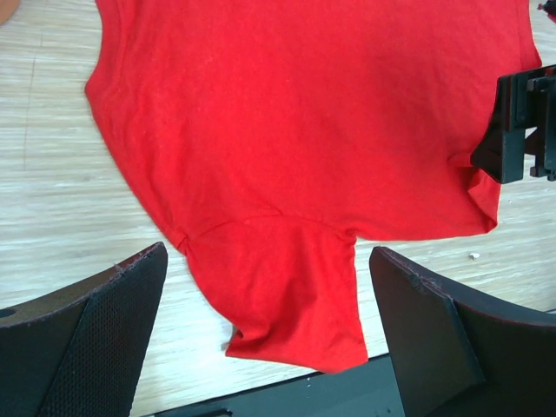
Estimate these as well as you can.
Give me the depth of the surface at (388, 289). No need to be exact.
The surface at (388, 289) sits about 13 cm away.
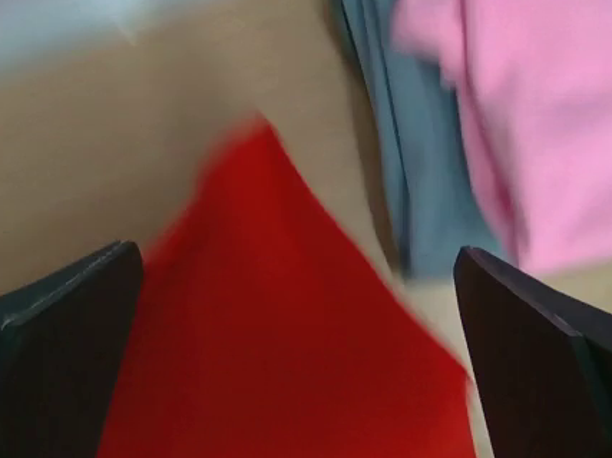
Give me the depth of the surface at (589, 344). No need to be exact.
The surface at (589, 344) sits about 8 cm away.
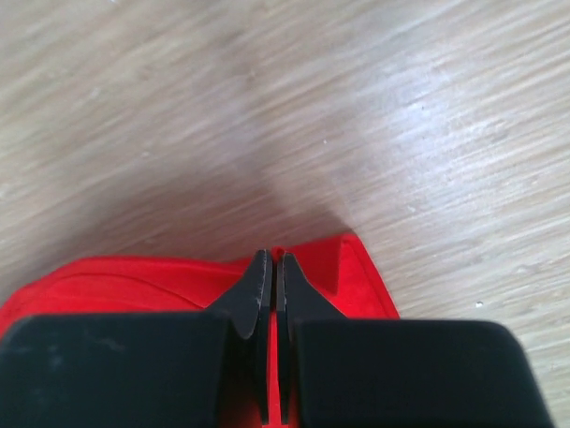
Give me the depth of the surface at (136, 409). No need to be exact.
The surface at (136, 409) sits about 3 cm away.
